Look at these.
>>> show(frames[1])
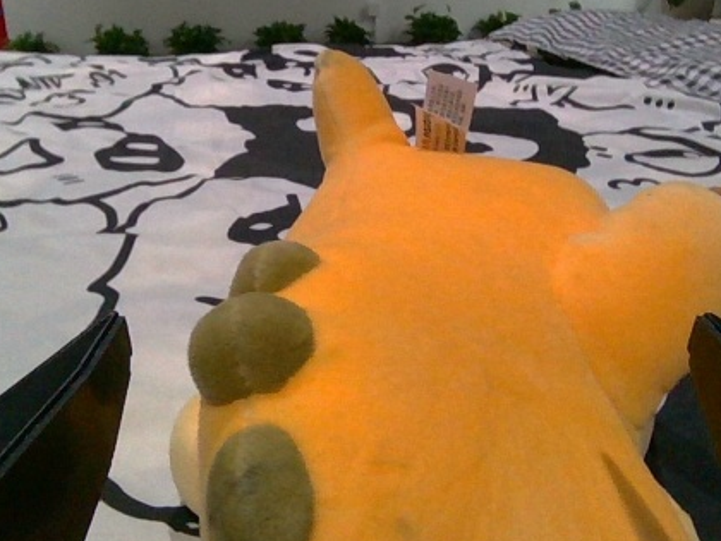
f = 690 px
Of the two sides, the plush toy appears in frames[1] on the right.
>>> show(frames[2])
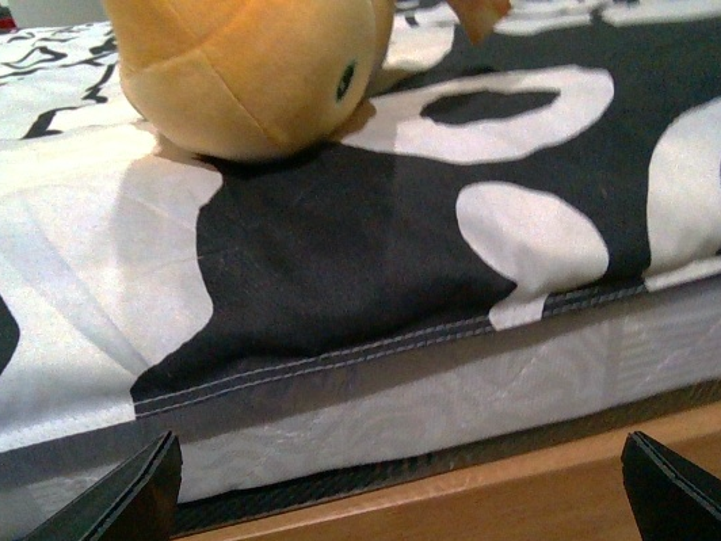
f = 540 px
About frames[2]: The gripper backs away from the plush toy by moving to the right.
